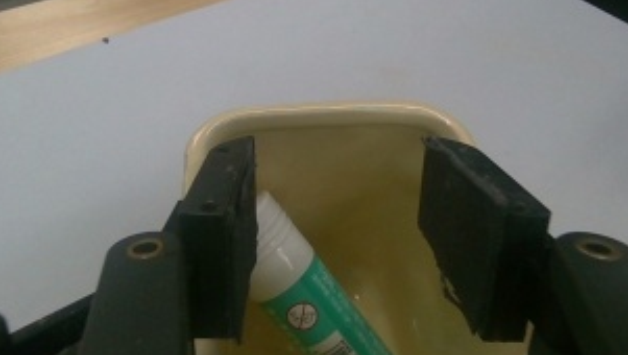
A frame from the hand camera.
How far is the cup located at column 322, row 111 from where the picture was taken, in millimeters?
About 131mm

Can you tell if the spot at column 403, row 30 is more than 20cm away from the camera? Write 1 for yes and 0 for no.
1

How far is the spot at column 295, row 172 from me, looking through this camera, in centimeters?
About 14.8cm

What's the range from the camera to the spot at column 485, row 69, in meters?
About 0.347m

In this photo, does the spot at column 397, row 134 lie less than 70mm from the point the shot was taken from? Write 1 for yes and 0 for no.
0

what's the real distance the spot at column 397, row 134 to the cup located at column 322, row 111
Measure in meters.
About 0.025m

